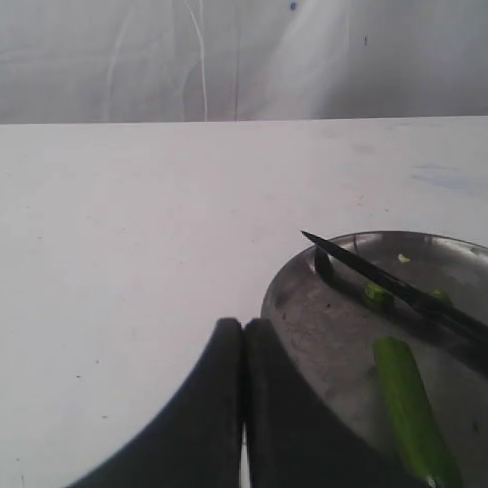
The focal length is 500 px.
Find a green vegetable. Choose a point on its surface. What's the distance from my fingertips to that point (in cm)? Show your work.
Where the fingertips would meet: at (244, 354), depth ≈ 12.0 cm
Green vegetable: at (427, 458), depth ≈ 24.7 cm
Ahead = object depth - fingertip depth = 24.7 - 12.0 = 12.7 cm
Right of the fingertips ≈ 9.1 cm
Down from the fingertips ≈ 8.4 cm
Straight-line distance = sqrt(ahead^2 + right^2 + down^2) = sqrt(12.7^2 + 9.1^2 + 8.4^2) = 17.7 cm
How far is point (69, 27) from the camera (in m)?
0.707
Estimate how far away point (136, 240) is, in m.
0.448
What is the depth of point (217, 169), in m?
0.597
